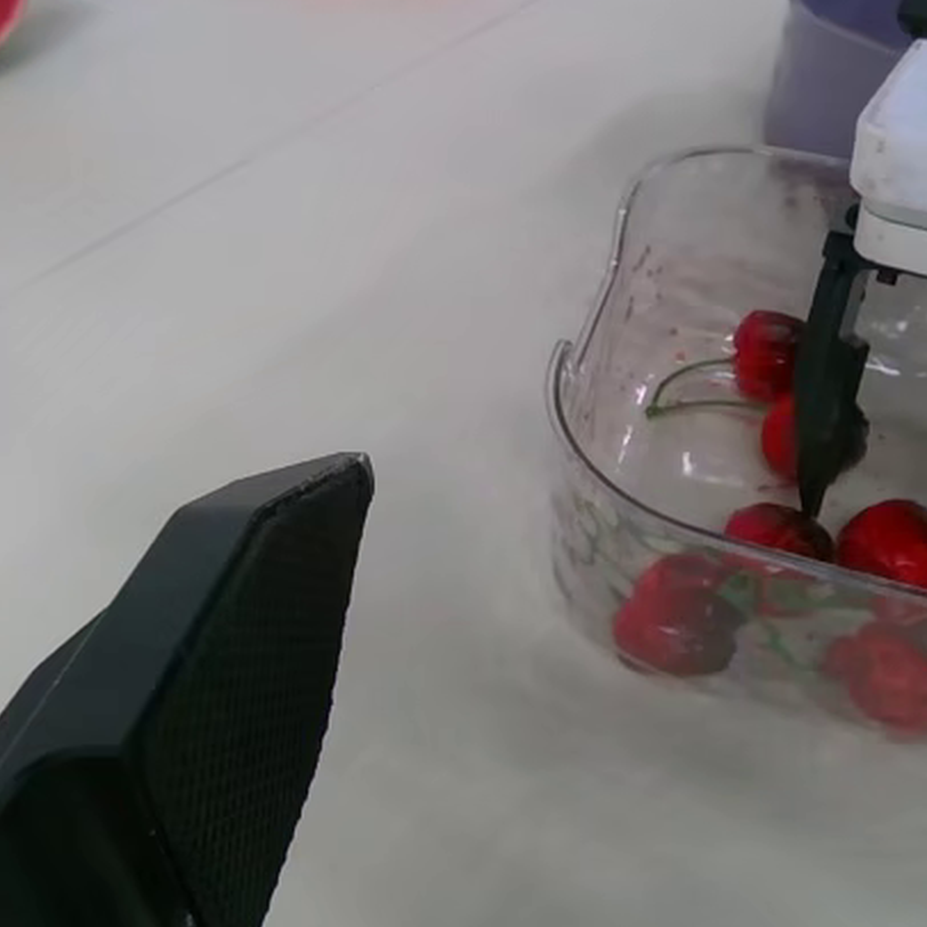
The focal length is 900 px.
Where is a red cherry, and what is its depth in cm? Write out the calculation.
Location: (676, 626)
Opposite edges: (624, 602), (738, 627)
Span in pixels = √((738 - 624)² + (627 - 602)²) = 117 px
Physical span ≈ 2.8 cm
Distance = focal length × physical span / span in pixels = 900 × 2.8 / 117 = 21.5 cm
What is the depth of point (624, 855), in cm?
19.7
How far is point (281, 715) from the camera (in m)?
0.073
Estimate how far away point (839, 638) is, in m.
0.196
